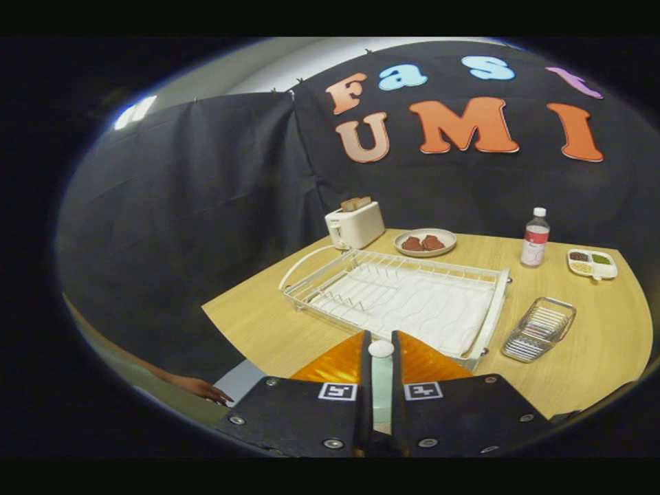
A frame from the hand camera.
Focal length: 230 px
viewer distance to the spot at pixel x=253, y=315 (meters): 0.50
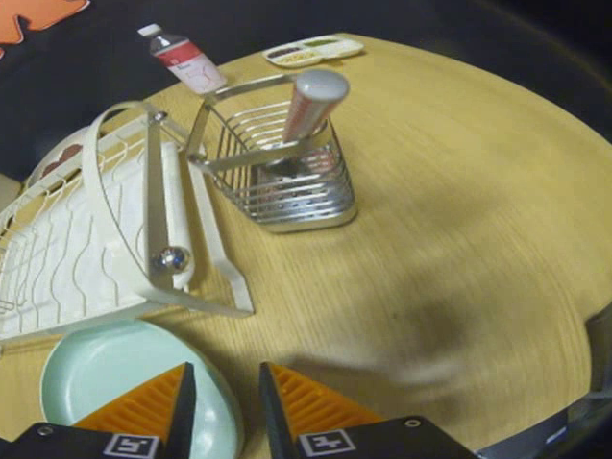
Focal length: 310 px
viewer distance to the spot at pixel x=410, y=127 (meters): 0.23
